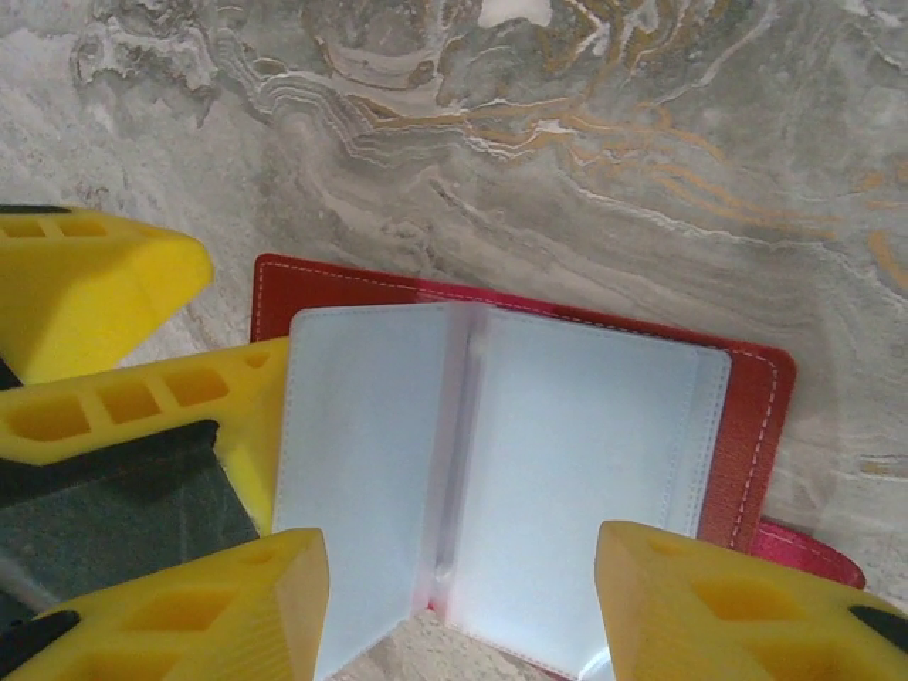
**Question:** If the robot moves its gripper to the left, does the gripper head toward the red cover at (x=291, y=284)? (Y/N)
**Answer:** Y.

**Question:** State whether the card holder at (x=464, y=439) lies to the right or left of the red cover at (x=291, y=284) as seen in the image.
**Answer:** right

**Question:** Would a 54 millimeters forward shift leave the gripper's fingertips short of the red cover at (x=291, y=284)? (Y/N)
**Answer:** Y.

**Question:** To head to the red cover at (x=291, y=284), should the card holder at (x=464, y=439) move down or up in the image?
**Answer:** up

